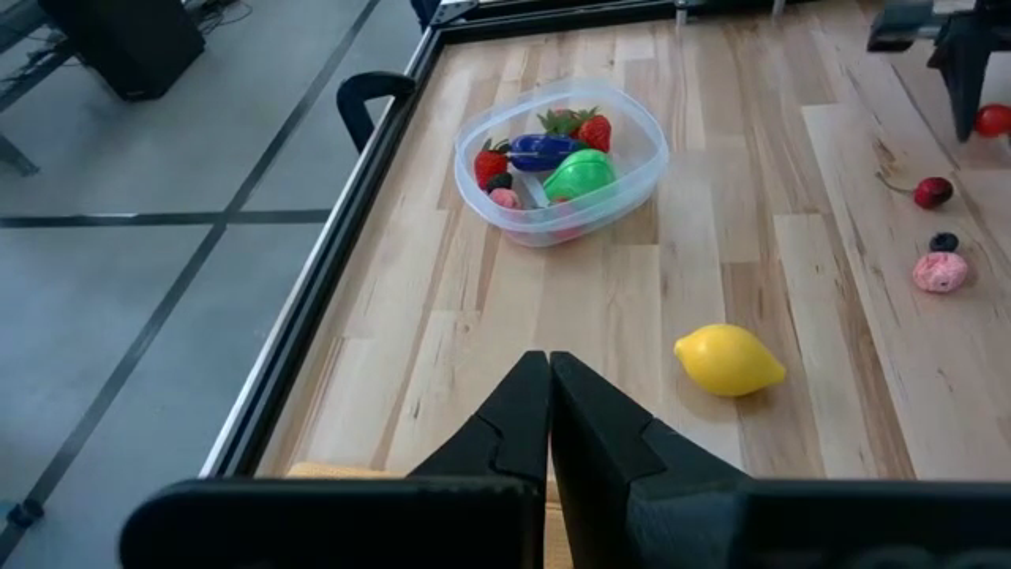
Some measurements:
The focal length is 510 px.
Checking the green fruit against the small red strawberry @ (490, 160), the one with less depth is the green fruit.
End to end, the green fruit spans about six centimetres.
The distance from the camera to the black berry @ (942, 242) is thirty-six centimetres.
